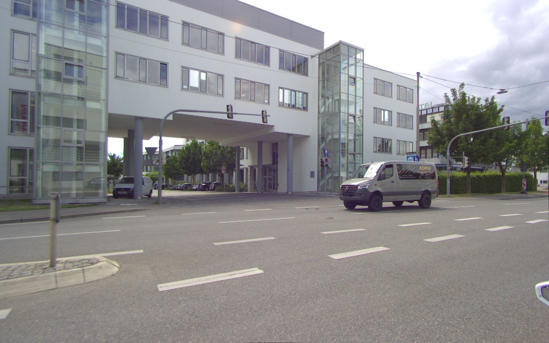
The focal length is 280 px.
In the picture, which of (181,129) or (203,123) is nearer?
(203,123)

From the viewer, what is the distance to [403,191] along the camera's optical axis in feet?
47.8

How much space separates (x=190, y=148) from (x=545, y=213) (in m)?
53.5

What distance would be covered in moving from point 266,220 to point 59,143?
17.0 meters

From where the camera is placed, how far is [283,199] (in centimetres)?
1776

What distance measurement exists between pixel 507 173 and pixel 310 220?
123 feet

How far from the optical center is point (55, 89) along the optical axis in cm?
1790

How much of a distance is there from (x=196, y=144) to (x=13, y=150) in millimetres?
38750

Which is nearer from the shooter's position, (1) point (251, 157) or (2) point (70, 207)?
(2) point (70, 207)

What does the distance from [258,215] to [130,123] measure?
21852mm

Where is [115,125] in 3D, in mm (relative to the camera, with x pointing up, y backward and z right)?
(4586, -27809, -15955)

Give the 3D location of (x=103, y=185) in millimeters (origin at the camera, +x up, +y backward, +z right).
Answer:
(-697, -16796, -10322)

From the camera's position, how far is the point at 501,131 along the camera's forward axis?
26248mm

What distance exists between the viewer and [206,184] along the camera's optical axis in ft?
162

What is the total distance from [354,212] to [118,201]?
12413 millimetres

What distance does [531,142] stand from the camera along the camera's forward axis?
34.4 m

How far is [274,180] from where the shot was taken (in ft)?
122

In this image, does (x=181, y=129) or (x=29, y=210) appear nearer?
(x=29, y=210)

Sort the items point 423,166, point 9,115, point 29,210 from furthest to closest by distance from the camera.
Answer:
point 9,115
point 423,166
point 29,210

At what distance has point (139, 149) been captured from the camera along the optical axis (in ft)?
72.7

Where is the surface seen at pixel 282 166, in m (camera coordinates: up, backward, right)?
(0.84, -35.12, 0.68)

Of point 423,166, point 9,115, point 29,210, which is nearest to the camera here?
point 29,210

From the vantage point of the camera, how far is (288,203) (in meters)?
15.5
